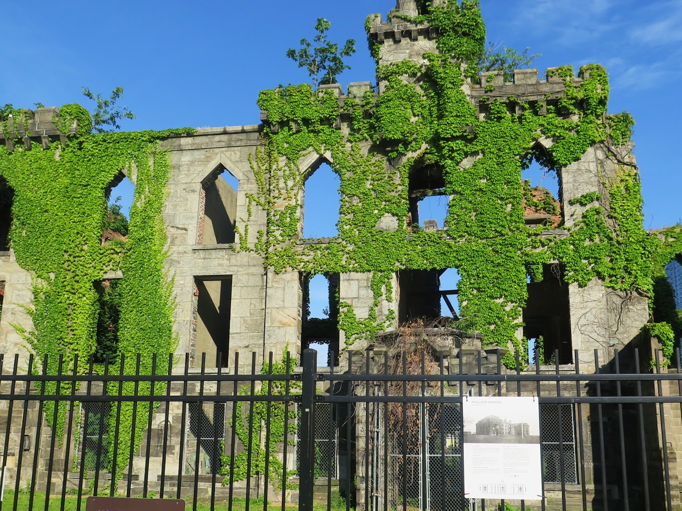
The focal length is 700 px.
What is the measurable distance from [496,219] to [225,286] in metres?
11.3

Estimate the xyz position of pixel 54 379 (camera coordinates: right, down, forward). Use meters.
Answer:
(-2.30, 1.00, 5.61)

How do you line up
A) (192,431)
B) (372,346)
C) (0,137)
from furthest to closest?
(0,137) > (192,431) > (372,346)

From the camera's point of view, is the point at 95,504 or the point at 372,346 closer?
the point at 95,504

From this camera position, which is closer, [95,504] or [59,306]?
[95,504]

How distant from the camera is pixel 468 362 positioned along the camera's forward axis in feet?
51.1

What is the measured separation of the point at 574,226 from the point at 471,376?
15.7 meters

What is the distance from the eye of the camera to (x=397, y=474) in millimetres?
15701

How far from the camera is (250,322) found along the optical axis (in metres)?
20.6

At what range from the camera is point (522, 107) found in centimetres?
2050

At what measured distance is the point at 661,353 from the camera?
16194 mm

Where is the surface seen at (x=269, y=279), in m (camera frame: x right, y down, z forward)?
(-2.13, 0.72, 20.74)

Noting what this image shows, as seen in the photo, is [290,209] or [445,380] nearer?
[445,380]

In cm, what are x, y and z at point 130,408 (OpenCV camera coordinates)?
(-620, 450, 2057)

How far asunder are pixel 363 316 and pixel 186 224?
640 centimetres

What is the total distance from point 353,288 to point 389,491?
21.2 feet

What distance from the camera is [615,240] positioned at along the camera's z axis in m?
19.3

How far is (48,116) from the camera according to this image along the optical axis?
2325cm

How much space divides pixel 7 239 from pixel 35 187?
3637 mm

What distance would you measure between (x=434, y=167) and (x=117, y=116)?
13184 millimetres

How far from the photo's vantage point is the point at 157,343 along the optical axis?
20.7m

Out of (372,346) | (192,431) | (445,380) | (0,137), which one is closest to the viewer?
(445,380)

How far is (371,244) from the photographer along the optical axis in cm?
2027
